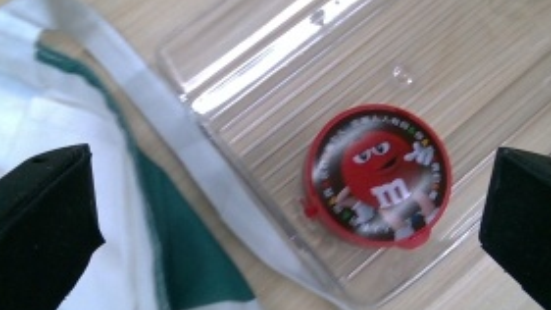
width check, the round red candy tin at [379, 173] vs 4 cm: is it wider yes
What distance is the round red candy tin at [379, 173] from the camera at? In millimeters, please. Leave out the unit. 187
